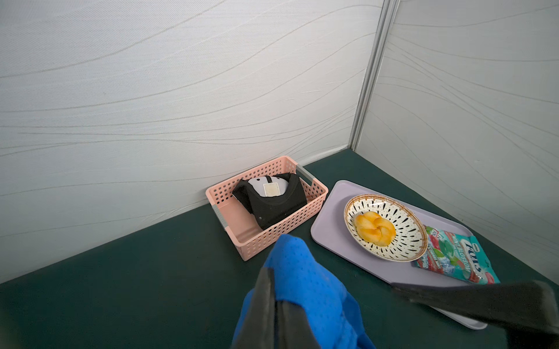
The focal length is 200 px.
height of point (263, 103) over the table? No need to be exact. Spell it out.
Two hundred fifty-four millimetres.
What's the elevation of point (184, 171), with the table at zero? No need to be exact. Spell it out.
One hundred twenty-five millimetres.
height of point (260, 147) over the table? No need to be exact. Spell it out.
One hundred twenty millimetres.
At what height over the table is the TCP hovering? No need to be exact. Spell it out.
Three hundred sixty-eight millimetres.
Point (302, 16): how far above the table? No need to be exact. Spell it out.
Four hundred forty-five millimetres.
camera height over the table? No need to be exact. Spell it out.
Four hundred sixty-seven millimetres.
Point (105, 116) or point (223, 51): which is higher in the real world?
Point (223, 51).
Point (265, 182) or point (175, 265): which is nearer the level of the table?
Point (175, 265).
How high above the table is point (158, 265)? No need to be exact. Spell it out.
Zero millimetres.
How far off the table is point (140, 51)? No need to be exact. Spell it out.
Four hundred two millimetres.
